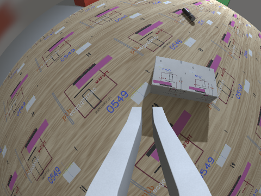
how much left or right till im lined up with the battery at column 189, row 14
right by 0.135m
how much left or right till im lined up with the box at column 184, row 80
right by 0.057m
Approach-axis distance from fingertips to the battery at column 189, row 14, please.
0.270m
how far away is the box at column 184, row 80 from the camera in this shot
0.172m
